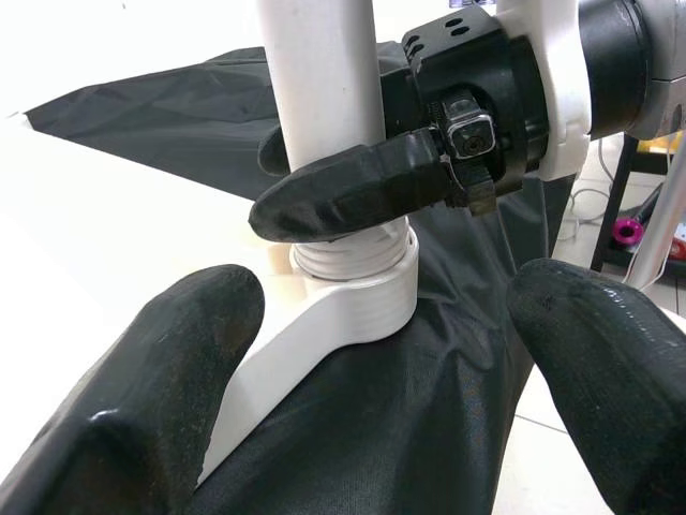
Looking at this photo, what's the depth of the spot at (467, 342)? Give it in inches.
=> The camera is 8 inches from the spot at (467, 342).
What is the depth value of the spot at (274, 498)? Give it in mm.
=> 137 millimeters or so.
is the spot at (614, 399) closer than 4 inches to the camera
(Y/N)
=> Y
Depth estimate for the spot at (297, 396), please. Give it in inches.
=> Approximately 7 inches.
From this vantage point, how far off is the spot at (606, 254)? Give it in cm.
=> The depth is 102 centimeters.
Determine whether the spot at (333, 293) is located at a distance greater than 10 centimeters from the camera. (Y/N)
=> Y
